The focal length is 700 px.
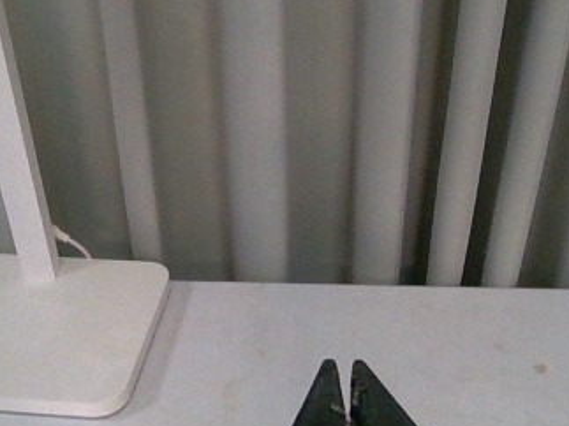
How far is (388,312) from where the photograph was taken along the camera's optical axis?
1.797 feet

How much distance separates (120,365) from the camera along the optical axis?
466 millimetres

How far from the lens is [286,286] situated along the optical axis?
579mm

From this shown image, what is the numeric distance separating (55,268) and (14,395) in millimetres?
132

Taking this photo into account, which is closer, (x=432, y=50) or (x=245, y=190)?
(x=432, y=50)

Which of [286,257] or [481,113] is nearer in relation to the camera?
[481,113]

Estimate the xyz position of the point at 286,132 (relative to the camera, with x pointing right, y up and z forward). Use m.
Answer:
(0.001, 0.063, 0.557)

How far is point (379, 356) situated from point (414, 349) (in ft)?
0.092

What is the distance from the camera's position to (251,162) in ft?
1.861

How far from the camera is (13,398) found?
439 mm

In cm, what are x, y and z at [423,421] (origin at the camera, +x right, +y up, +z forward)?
(8.9, -13.3, 44.7)

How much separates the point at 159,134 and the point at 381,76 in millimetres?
189

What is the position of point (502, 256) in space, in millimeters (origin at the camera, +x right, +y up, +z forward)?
(179, -35, 578)

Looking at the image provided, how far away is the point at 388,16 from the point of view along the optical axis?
1.631ft

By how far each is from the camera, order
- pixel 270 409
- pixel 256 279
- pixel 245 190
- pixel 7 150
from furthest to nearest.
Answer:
1. pixel 256 279
2. pixel 245 190
3. pixel 7 150
4. pixel 270 409

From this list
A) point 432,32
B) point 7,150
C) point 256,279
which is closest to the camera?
point 7,150

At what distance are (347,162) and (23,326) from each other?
28.5 cm

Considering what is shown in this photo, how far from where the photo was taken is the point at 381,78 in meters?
0.522

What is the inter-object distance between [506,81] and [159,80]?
0.876 ft

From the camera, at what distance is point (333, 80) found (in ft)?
1.806

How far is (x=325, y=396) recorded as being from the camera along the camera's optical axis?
0.090 metres

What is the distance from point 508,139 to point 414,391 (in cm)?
20.5

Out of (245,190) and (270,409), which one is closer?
(270,409)
